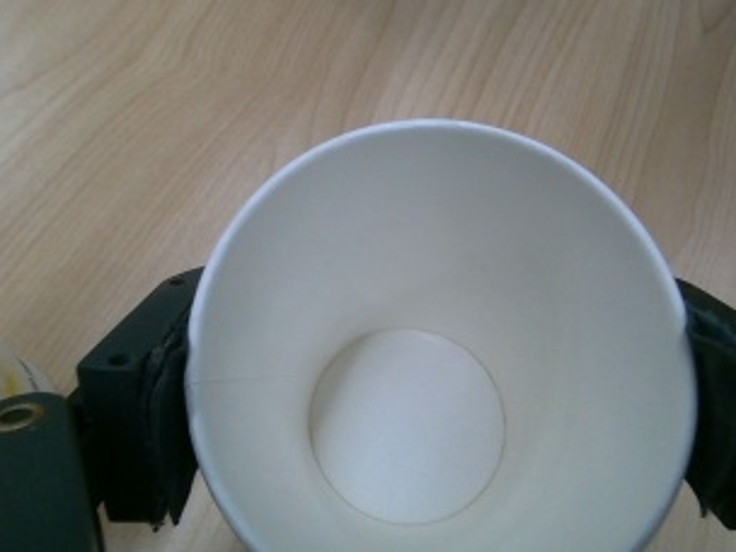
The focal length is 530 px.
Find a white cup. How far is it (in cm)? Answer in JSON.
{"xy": [441, 403], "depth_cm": 13.4}
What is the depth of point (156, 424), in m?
0.07
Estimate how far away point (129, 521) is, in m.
0.07
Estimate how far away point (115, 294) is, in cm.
15.6
